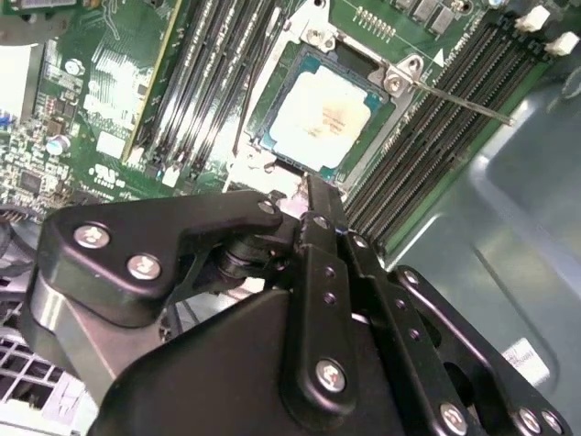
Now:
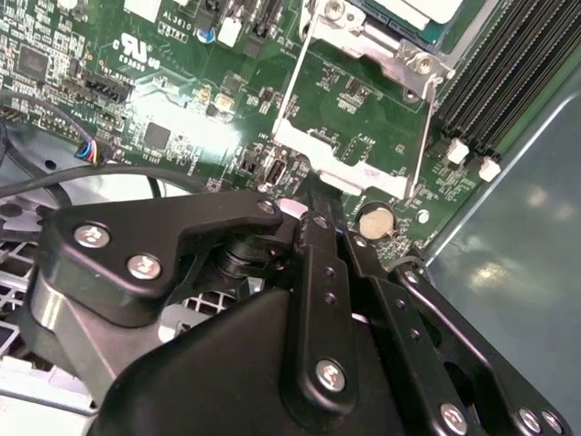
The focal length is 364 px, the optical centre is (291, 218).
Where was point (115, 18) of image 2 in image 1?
[90, 155]
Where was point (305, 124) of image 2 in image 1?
hidden
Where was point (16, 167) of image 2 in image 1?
[18, 253]
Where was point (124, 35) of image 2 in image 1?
[97, 165]
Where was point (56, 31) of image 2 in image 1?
[47, 162]
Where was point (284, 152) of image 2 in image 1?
hidden
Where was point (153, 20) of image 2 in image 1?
[118, 157]
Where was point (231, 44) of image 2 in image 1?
[172, 185]
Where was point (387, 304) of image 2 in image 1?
on the gripper
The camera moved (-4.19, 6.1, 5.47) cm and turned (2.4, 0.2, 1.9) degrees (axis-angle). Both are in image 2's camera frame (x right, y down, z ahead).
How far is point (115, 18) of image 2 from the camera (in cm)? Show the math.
Match in image 1: (90, 155)
Lens distortion: small
With the camera's turn undone = (90, 155) rotated by (-2.4, -0.2, -1.9) degrees = (88, 177)
Disparity in y = 177 - 18 = 159 px
Pixels from centre = 177 - 218 = -41 px
Depth = (focal length · move down - pixels from centre · move ahead) / disparity = (364 · 6.1 - (-41) · 5.47) / 159 = (2220.4 - (-224.27)) / 159 = 2444.67 / 159 = 15.4 cm
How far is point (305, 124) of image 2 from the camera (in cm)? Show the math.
Match in image 1: hidden, so can't triangulate
Depth ≈ 17.8 cm
